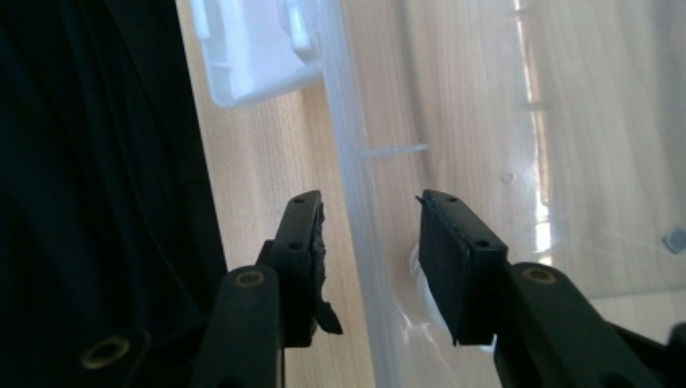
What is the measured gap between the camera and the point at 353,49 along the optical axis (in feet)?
0.594

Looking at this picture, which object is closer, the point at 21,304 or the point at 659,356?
the point at 659,356

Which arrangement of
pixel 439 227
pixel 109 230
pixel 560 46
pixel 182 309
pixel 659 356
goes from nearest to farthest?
1. pixel 659 356
2. pixel 439 227
3. pixel 560 46
4. pixel 109 230
5. pixel 182 309

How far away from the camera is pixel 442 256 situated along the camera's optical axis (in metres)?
0.085

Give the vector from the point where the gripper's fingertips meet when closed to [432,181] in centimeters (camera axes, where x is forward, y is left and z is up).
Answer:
(7.2, -3.9, 1.3)

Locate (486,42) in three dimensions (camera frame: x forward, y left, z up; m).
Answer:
(0.176, -0.072, 0.076)

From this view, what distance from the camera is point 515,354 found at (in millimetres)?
66

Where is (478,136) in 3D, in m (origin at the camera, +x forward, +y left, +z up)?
(0.181, -0.070, 0.029)

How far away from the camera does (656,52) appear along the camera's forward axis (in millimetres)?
170

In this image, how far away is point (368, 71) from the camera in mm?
182

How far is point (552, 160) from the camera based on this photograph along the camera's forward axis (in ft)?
0.587

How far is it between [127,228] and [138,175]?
0.031 m

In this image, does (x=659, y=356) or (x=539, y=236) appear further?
(x=539, y=236)

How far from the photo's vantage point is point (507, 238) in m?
0.184

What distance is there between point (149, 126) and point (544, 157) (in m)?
0.215

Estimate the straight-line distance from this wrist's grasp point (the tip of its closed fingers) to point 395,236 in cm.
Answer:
8.1

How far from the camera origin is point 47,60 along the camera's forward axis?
0.571ft

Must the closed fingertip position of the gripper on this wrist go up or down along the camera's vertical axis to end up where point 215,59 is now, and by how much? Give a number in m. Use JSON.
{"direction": "up", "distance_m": 0.053}

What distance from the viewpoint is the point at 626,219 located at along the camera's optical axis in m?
0.179

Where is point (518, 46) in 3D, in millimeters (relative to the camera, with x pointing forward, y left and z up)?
(175, -88, 74)

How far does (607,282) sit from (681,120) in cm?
8.8

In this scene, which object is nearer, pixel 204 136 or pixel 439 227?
pixel 439 227

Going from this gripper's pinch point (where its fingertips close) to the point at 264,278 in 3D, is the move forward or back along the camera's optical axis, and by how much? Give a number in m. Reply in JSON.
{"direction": "back", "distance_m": 0.043}

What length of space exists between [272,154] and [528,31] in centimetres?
14.4

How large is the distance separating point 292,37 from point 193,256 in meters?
0.175

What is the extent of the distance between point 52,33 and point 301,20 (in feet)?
0.559

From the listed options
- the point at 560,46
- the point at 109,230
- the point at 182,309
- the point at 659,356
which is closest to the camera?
the point at 659,356
